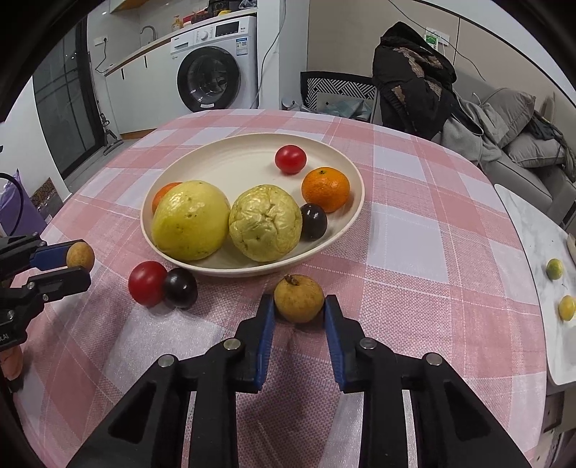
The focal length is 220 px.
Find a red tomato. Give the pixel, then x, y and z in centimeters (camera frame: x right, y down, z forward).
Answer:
(147, 283), at (-9.6, 2.2, 11.5)

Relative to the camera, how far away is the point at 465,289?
0.141 m

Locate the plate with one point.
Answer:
(345, 172)

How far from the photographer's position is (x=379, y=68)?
612mm

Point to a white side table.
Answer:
(540, 273)

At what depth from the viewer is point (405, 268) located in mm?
155

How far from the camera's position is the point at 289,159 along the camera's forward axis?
0.673 feet

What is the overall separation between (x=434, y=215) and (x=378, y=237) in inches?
3.22

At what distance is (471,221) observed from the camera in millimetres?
194

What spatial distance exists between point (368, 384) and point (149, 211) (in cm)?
19.7

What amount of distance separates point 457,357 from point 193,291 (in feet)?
0.589

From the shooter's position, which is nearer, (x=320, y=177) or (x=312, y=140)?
(x=320, y=177)

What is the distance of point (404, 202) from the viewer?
20.6 cm

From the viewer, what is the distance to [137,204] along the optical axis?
0.201m

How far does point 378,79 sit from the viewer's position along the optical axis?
62.0cm

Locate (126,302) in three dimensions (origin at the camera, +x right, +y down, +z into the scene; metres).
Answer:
(-0.133, 0.041, 0.128)

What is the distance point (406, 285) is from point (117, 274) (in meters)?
0.236

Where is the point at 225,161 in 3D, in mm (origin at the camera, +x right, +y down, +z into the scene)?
(-87, -104, 235)

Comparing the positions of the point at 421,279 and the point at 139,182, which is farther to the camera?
the point at 139,182

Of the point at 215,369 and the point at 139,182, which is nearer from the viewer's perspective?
the point at 215,369

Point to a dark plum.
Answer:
[180,287]
